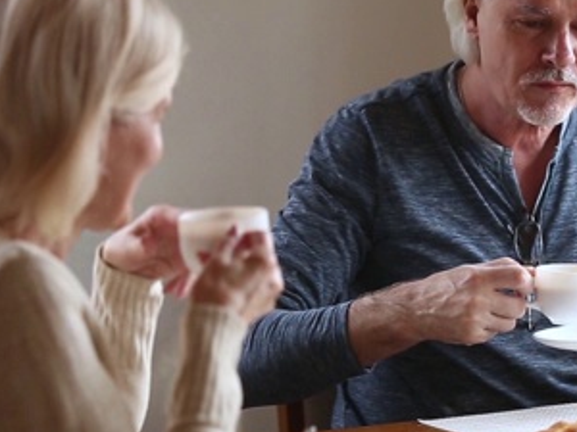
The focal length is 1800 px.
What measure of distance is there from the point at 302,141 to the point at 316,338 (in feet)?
3.77

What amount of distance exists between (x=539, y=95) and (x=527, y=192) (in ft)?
0.54

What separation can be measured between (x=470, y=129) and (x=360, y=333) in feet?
1.44

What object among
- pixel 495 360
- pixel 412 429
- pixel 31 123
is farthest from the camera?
pixel 495 360

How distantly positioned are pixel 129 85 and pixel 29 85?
10 cm

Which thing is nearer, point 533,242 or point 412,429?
point 412,429

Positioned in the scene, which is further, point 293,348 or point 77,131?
point 293,348

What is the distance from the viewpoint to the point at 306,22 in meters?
3.62

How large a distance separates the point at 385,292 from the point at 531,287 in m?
0.24

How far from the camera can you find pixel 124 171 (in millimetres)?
1653

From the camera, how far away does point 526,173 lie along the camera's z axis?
9.13 ft

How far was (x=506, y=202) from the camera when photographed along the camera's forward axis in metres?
2.74

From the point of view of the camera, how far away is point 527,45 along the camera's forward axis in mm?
2714

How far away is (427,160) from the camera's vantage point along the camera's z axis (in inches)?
108

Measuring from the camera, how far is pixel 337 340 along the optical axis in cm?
251

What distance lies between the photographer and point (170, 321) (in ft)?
11.5

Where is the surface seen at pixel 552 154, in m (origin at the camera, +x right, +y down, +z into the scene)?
(0.41, -0.10, 2.79)

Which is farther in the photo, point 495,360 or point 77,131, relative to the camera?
point 495,360

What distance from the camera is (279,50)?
11.8 ft

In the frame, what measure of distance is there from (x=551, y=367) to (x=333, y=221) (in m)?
0.39

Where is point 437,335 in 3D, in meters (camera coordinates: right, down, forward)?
(0.20, 0.16, 2.41)

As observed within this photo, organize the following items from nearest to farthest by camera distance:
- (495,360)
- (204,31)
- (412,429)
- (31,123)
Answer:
(31,123)
(412,429)
(495,360)
(204,31)

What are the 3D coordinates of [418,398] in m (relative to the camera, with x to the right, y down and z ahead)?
(0.19, 0.27, 2.68)
